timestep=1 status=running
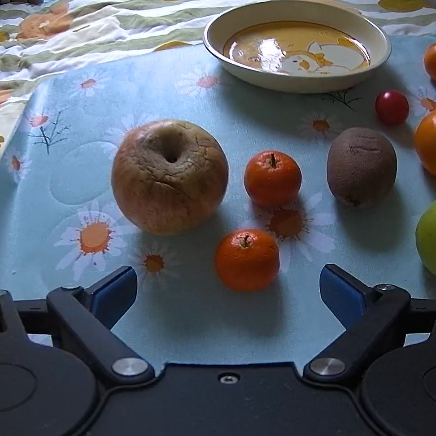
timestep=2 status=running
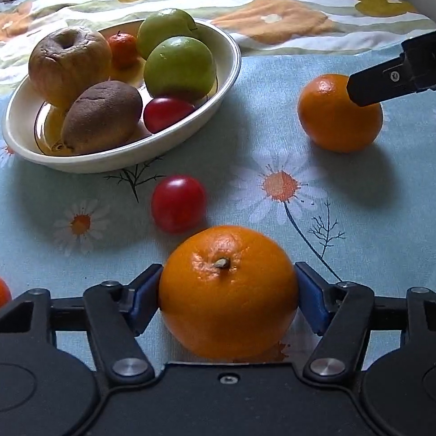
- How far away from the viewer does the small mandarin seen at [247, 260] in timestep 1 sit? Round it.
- Somewhere near 17 centimetres.
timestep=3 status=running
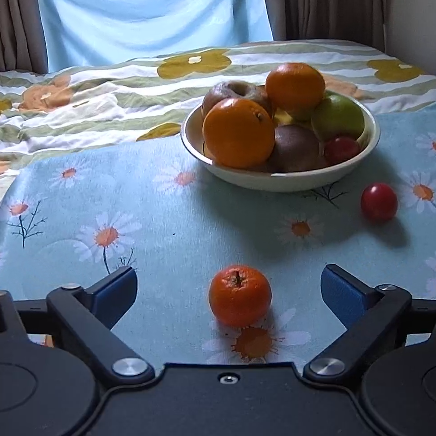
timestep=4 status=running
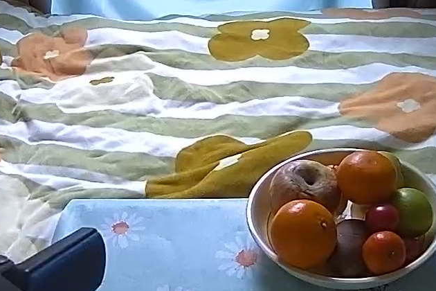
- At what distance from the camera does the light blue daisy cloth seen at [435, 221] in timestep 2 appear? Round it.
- Its depth is about 18 centimetres.
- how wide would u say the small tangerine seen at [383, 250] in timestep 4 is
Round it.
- That'd be about 4 centimetres.
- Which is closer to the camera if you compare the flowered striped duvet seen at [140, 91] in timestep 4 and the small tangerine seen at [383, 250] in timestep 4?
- The small tangerine.
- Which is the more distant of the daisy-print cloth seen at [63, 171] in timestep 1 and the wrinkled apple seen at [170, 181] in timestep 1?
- Probably the daisy-print cloth.
